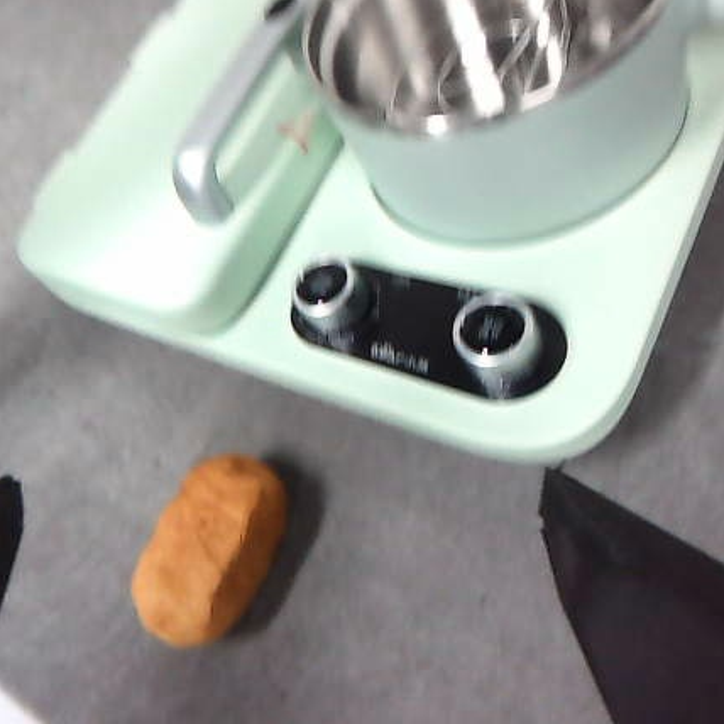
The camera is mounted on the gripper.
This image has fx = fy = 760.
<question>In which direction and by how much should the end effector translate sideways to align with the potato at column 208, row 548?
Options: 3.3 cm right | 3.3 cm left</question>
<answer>3.3 cm left</answer>
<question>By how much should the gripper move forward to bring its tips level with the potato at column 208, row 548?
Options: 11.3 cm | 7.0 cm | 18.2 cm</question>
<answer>18.2 cm</answer>
